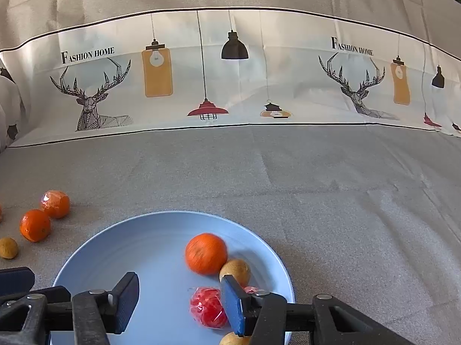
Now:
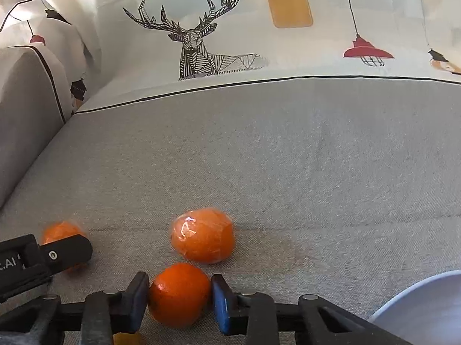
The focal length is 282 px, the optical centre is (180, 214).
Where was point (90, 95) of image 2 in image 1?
[19, 137]
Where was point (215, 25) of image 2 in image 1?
[106, 94]
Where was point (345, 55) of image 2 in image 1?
[189, 114]
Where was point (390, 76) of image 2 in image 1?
[215, 125]
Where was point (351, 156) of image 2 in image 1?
[151, 171]
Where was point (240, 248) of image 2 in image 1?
[73, 212]
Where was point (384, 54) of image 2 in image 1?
[221, 111]
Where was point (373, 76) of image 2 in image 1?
[202, 126]
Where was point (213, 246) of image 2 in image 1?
[56, 205]
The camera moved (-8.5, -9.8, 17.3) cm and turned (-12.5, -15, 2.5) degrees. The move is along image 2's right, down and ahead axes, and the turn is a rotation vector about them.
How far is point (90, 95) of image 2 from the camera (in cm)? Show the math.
Same point in image 1: (19, 137)
Lens distortion: too large to triangulate
Depth ≈ 41.3 cm
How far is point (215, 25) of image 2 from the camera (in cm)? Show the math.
Same point in image 1: (106, 94)
Lens distortion: too large to triangulate
Depth ≈ 34.8 cm
